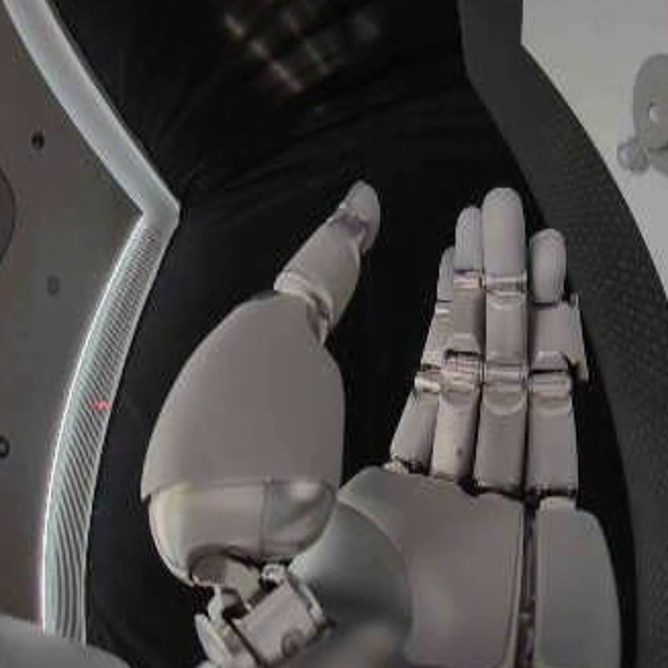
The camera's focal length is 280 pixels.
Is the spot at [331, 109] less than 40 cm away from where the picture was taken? no
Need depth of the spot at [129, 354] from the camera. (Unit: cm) 150.3 cm
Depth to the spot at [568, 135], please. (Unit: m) 0.201 m
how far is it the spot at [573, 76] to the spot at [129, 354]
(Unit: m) 2.037 m
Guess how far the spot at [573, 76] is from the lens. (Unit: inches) 6.1 in
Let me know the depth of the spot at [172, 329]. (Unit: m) 1.292 m
